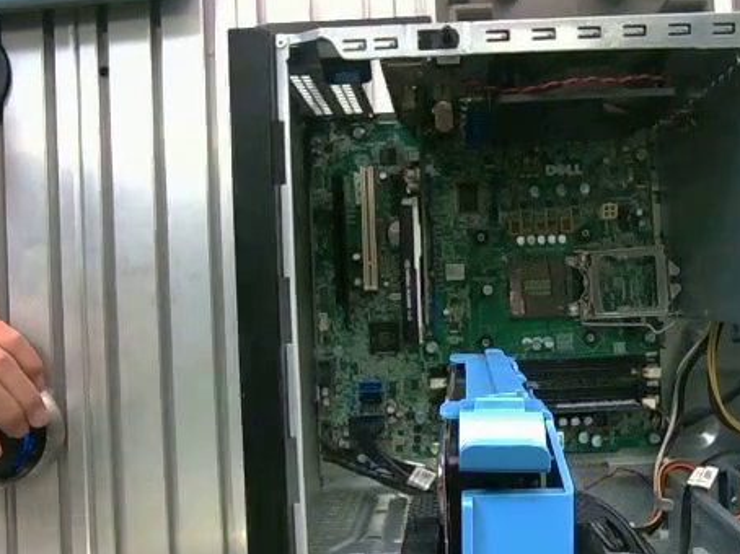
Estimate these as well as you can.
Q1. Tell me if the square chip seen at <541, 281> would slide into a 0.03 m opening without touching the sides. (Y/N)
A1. N

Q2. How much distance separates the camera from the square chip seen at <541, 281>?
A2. 46.1 cm

